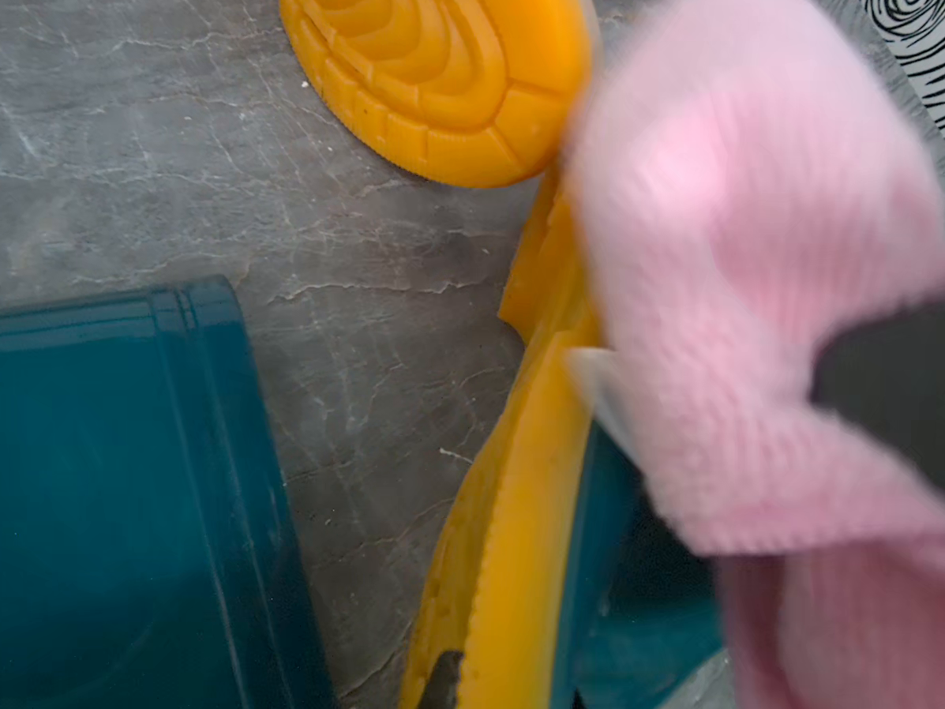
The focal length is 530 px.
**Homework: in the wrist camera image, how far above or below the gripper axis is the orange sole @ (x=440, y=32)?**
up by 10.0 cm

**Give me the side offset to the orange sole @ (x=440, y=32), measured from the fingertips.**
left by 1.7 cm

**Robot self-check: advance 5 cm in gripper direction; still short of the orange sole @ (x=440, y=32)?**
yes

